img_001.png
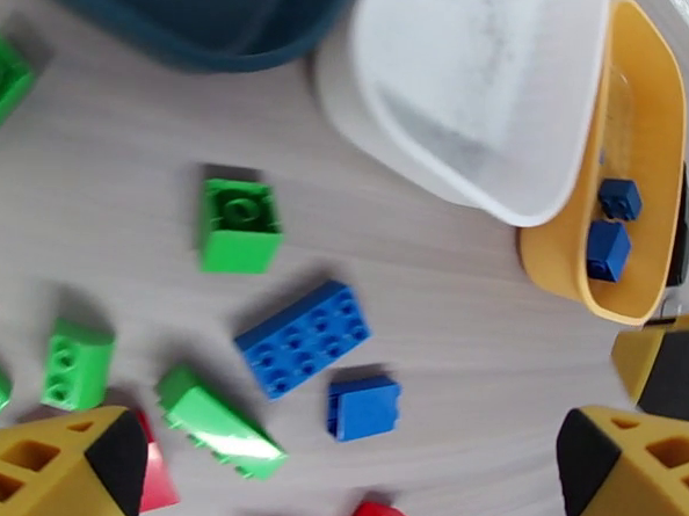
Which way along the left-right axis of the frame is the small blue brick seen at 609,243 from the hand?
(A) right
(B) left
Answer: A
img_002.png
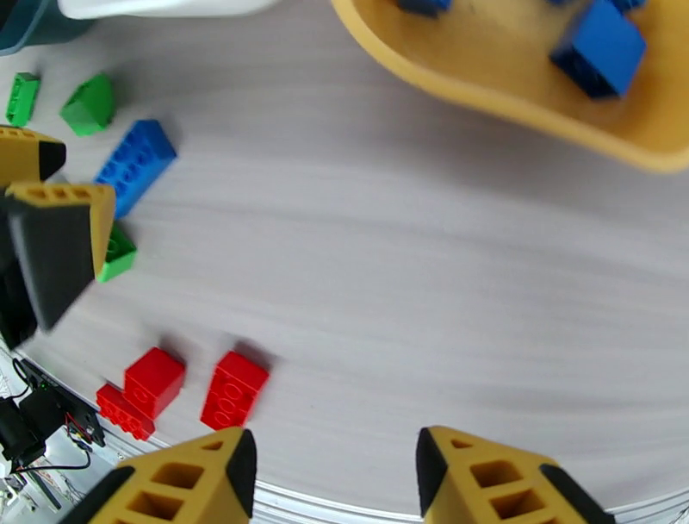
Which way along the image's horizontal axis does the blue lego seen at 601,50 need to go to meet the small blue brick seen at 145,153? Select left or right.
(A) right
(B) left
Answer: B
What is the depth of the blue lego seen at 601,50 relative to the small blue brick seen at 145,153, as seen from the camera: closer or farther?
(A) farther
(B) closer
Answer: B
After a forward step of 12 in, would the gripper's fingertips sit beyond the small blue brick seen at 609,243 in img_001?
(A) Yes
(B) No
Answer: A
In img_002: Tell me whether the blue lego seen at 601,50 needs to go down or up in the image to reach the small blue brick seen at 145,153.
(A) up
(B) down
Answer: B
